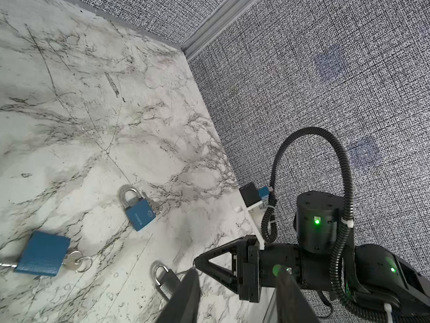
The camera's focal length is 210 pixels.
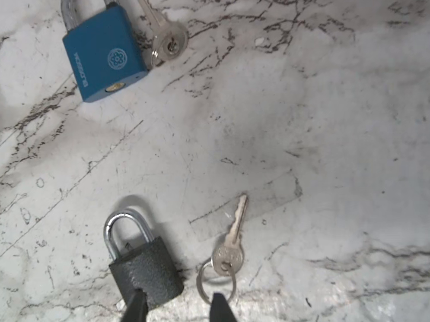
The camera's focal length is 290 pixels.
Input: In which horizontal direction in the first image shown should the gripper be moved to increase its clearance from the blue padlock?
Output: right
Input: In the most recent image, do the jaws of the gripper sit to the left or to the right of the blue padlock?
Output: right
